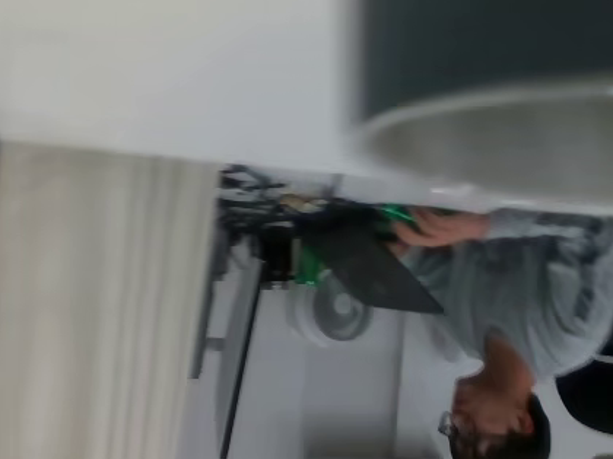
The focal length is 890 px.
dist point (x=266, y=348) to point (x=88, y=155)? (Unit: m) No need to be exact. Point (x=266, y=348) and point (x=88, y=155) sit about 2.27 m from each other.
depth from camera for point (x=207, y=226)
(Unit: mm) Point (x=207, y=226) sits 819 mm from the camera.
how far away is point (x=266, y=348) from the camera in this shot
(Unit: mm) The camera sees point (x=266, y=348) at a depth of 2948 mm.
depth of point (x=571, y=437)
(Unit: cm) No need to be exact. Point (x=571, y=437) lies at roughly 286 cm from the camera.
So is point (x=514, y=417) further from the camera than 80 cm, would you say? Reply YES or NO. YES
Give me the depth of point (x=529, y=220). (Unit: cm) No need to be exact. The distance between the lens and point (x=529, y=220) is 156 cm.
